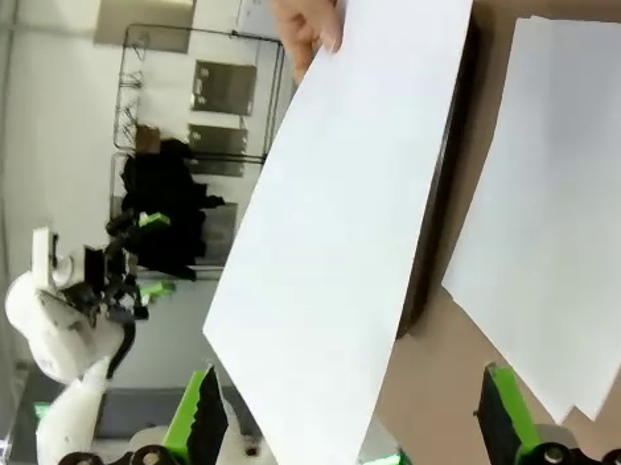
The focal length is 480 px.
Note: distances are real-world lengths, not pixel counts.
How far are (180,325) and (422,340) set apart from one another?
4352mm

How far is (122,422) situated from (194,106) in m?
3.115

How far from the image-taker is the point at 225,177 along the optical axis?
434.5 centimetres

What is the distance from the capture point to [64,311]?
613mm

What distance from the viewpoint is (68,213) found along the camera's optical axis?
13.157ft

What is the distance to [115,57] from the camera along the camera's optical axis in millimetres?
3711

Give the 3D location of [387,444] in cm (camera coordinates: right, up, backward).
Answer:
(13.6, -38.8, -80.6)

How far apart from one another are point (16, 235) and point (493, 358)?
4571 millimetres

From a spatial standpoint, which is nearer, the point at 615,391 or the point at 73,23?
the point at 615,391

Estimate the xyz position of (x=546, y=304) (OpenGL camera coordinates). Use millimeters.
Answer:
(197, -61, -363)

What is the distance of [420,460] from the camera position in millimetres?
529

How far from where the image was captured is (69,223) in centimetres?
404.3

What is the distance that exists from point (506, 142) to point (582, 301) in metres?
0.168

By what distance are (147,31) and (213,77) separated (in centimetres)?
73.5

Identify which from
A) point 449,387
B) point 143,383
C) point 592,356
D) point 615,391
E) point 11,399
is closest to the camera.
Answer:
point 615,391

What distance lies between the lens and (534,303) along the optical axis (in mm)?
376

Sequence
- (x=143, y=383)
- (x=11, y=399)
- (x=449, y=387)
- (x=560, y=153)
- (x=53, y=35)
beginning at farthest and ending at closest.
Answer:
(x=143, y=383)
(x=11, y=399)
(x=53, y=35)
(x=449, y=387)
(x=560, y=153)

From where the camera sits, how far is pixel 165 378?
4.693 metres

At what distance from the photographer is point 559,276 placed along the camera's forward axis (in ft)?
1.152

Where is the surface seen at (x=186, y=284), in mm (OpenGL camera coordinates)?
(-1192, -497, -4475)

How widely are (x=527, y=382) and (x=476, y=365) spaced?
0.076 meters

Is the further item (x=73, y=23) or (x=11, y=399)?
(x=11, y=399)
